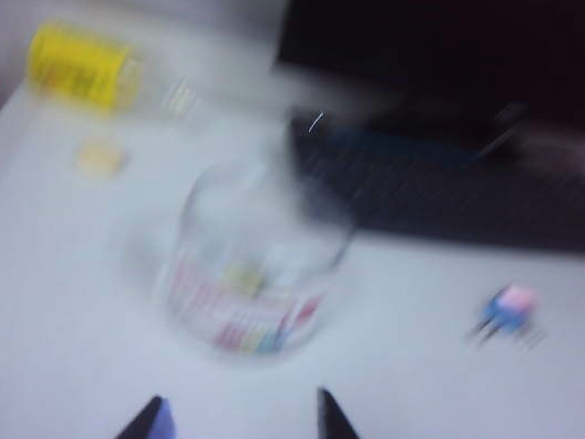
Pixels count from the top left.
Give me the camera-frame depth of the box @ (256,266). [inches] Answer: Approx. 9.8 inches.
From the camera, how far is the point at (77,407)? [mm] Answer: Approx. 233 millimetres.
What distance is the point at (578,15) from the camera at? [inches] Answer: Approx. 18.9 inches.
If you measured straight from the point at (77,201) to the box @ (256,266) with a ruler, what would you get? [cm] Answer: Approx. 17.8 centimetres.
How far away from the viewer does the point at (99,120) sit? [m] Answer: Approx. 0.472 metres.
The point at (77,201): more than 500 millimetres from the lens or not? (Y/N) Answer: N.
